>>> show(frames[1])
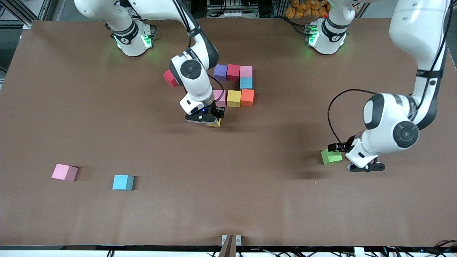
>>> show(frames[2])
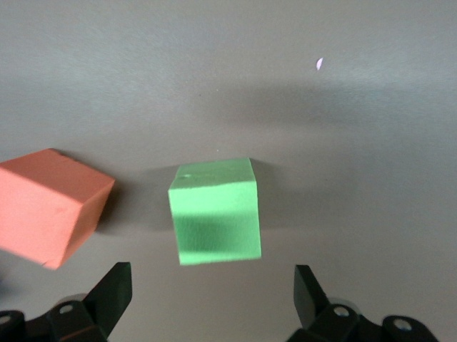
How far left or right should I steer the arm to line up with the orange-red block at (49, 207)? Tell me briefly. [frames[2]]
Best guess: 0.115 m left.

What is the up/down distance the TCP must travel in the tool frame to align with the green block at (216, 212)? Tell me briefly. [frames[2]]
The green block at (216, 212) is 0.033 m up.

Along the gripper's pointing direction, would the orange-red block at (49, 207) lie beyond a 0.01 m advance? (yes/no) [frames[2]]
yes

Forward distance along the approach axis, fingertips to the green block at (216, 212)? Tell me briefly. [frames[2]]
It's 0.033 m.

